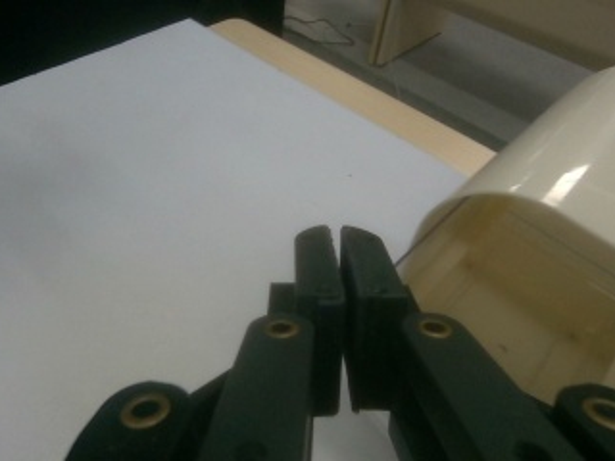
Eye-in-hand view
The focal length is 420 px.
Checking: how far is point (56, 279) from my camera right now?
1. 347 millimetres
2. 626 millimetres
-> 1
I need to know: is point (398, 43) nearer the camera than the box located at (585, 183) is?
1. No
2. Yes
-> 1
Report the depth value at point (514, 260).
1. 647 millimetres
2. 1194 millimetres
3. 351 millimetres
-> 3
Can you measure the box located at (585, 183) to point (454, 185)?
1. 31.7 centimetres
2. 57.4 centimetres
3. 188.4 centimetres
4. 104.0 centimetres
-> 1
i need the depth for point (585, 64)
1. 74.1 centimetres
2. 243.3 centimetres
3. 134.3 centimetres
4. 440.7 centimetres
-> 3
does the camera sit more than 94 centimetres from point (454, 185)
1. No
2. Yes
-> 1
